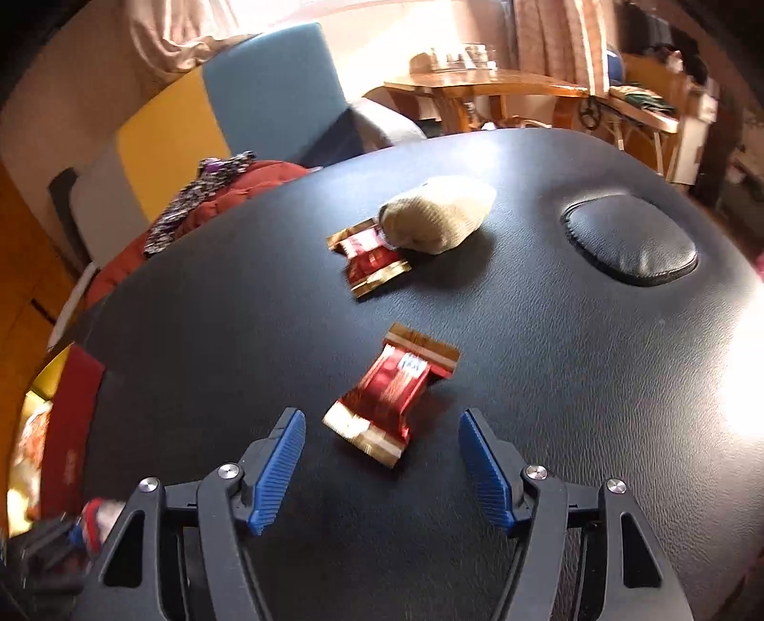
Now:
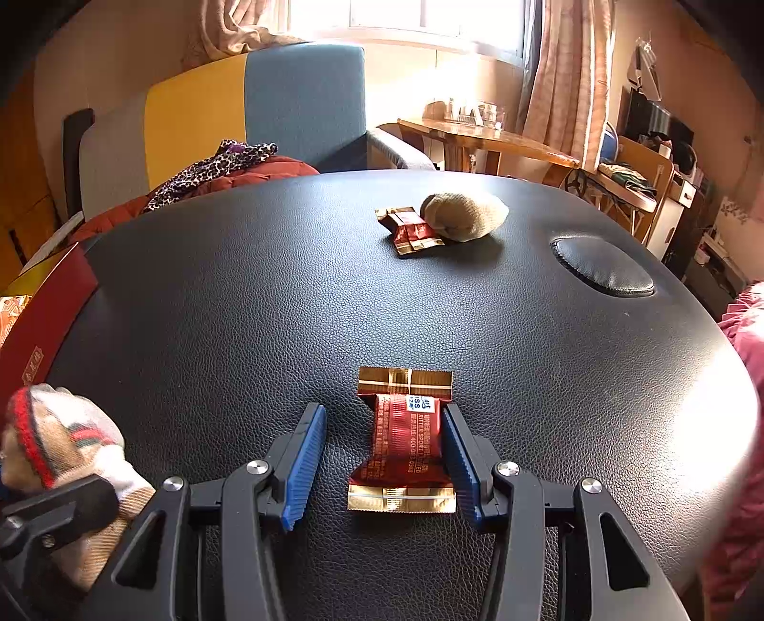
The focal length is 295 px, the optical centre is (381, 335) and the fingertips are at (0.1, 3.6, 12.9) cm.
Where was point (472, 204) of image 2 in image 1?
[434, 208]
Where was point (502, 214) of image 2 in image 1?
[484, 204]
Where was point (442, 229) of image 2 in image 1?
[410, 242]
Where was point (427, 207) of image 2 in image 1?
[383, 221]
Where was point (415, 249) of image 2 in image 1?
[373, 286]
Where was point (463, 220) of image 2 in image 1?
[428, 232]
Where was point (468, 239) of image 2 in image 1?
[443, 251]
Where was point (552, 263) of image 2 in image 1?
[563, 252]
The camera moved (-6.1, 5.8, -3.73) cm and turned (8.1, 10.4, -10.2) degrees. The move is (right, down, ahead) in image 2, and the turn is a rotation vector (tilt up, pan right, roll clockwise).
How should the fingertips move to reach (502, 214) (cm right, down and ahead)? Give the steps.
Match in image 1: (484, 204)
Lens distortion: too large to triangulate
Depth ~ 23.0 cm
Right of the camera ~ 10.8 cm
Down from the camera ~ -10.8 cm
From the fingertips = (right, down, depth) - fingertips = (10.8, -10.8, 23.0) - (0.1, 3.6, 12.9) = (10.7, -14.4, 10.1) cm
Is that point where the fingertips would close? no
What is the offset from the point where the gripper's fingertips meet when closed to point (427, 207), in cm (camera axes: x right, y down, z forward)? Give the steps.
Match in image 1: (383, 221)
Lens distortion: small
With the camera's turn undone = (383, 221) rotated by (-8.1, -10.4, 10.2) degrees = (346, 263)
Disparity in x = 346 - 427 = -81 px
Pixels from centre = 346 - 381 = -35 px
Depth = (focal length * move right - pixels from centre * move ahead) / disparity = (295 * (-6.1) - (-35) * (-3.73)) / (-81) = (-1799.5 - 130.55) / (-81) = -1930.05 / (-81) = 23.8 cm
Right of the camera ~ 4.1 cm
Down from the camera ~ -11.2 cm
From the fingertips = (right, down, depth) - fingertips = (4.1, -11.2, 23.8) - (0.1, 3.6, 12.9) = (4.0, -14.8, 10.9) cm
Is that point where the fingertips would close? no
